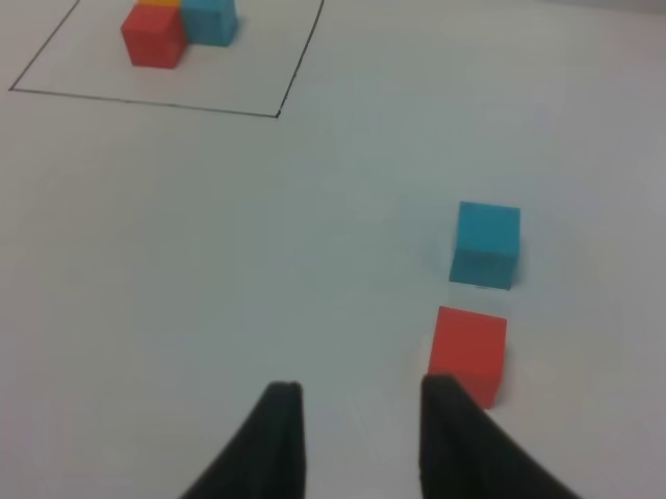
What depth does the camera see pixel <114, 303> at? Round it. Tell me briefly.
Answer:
That's 42 cm.
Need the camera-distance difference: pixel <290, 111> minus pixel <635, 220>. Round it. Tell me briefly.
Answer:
by 9 cm
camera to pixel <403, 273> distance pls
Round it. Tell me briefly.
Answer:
Estimated at 43 cm.
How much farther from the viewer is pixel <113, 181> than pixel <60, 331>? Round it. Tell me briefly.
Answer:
Depth difference is 8 cm.
